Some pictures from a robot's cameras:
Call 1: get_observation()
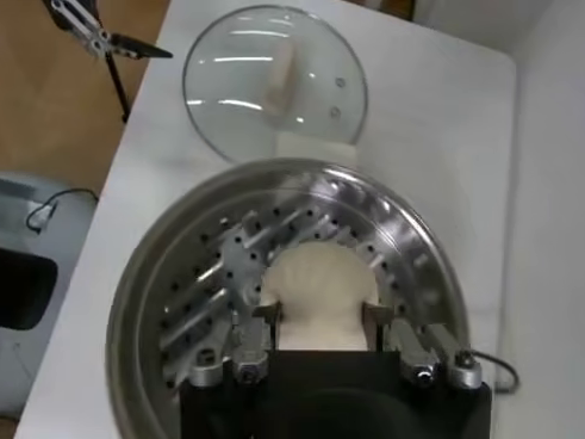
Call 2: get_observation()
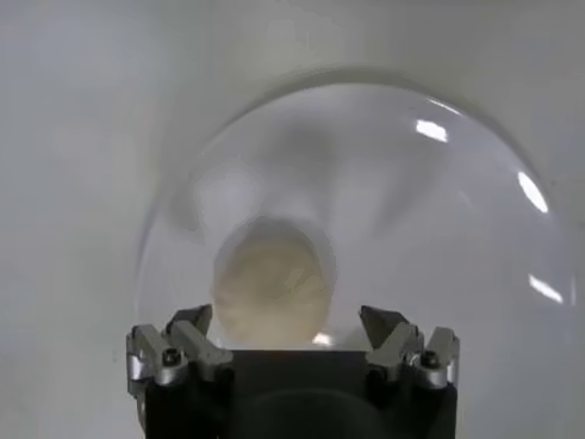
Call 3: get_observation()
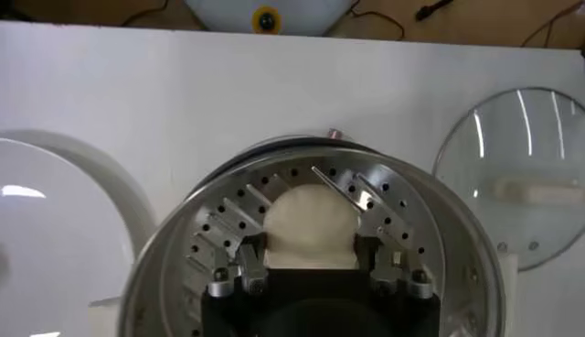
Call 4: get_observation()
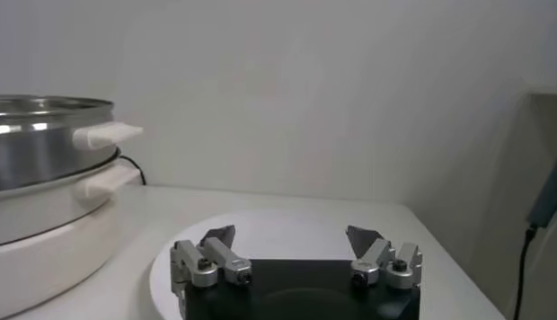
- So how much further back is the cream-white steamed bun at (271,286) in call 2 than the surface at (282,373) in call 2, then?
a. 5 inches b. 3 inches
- a. 5 inches
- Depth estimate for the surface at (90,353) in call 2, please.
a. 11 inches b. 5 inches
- a. 11 inches
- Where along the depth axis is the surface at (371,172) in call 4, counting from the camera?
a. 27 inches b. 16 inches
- a. 27 inches
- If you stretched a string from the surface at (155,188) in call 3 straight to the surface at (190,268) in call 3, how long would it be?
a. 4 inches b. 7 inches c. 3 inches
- b. 7 inches
